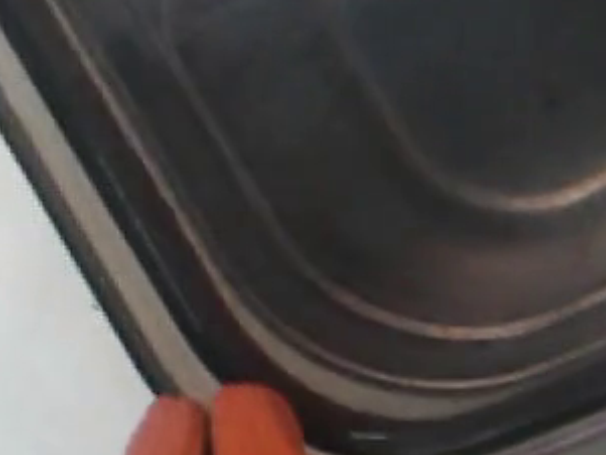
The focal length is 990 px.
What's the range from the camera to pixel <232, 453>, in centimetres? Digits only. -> 9.9
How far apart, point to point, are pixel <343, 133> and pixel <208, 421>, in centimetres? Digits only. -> 10.4
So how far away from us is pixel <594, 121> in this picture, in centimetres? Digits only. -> 18.6
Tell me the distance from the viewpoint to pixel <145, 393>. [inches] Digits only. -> 9.7
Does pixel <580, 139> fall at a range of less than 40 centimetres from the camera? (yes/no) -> Yes.
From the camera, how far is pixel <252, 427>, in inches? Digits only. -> 4.1
